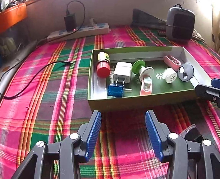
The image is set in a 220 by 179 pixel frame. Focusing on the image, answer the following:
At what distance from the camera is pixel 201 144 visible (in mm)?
58

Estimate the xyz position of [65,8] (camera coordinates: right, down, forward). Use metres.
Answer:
(-0.213, -0.358, 0.417)

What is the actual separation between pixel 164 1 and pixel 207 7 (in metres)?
0.331

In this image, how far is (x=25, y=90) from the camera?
0.240 meters

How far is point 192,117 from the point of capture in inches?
6.60

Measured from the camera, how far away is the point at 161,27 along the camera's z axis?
17.71 inches

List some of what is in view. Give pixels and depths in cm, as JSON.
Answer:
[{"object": "tray", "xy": [142, 100], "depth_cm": 17.4}]

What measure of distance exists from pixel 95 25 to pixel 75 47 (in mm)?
150

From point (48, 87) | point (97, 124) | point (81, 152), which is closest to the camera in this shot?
point (81, 152)

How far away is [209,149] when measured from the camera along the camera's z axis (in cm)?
5.0

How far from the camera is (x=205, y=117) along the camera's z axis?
16.3cm

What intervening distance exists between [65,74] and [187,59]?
311 millimetres

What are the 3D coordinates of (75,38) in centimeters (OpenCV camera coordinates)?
(-14.2, -19.6, 42.2)

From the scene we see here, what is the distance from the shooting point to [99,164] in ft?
0.450

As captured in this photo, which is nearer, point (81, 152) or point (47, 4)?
point (81, 152)

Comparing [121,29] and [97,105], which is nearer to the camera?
[97,105]

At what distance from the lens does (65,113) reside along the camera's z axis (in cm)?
19.5

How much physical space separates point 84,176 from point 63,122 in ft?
0.308
